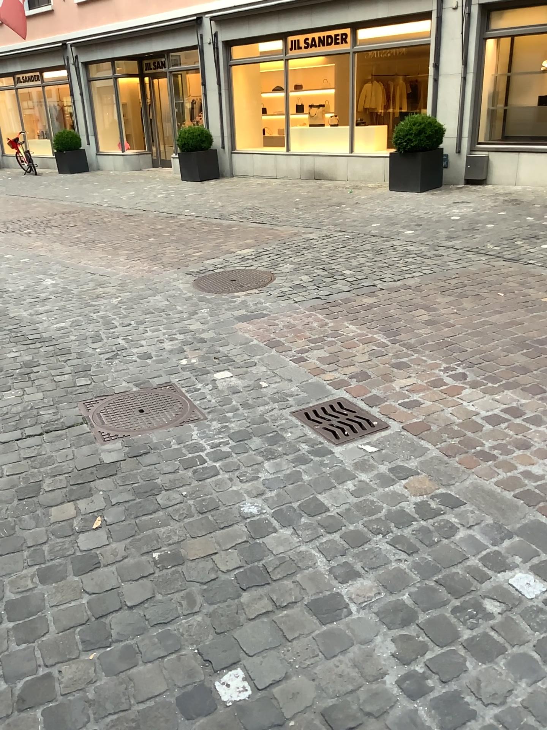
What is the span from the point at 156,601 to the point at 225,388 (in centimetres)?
156

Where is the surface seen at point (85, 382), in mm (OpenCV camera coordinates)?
(-1031, 138, 3340)

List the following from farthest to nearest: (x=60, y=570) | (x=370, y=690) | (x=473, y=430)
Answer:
(x=473, y=430) > (x=60, y=570) > (x=370, y=690)

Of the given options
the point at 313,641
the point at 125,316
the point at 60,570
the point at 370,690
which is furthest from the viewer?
the point at 125,316

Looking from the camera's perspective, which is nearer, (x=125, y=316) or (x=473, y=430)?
(x=473, y=430)

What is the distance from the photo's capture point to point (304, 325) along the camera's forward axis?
4094 millimetres

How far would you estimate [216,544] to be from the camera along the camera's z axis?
6.60 feet

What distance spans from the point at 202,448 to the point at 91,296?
2749mm

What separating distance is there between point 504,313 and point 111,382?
2564mm

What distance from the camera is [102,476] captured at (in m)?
2.42

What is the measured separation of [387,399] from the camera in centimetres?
300

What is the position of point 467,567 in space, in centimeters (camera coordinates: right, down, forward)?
(59, 64, 184)

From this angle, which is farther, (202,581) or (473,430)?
(473,430)

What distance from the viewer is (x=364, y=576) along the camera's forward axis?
72.3 inches

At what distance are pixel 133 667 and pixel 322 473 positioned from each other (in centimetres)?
106

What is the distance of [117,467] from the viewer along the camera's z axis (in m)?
2.48

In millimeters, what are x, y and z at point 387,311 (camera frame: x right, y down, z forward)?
(807, -323, 4238)

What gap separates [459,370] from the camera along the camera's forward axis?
3244 millimetres

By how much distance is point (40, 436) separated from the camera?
2.75m

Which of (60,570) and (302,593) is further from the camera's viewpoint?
(60,570)

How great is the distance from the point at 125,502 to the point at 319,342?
6.13 ft

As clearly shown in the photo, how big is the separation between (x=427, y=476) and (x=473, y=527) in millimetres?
341

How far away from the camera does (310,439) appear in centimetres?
267
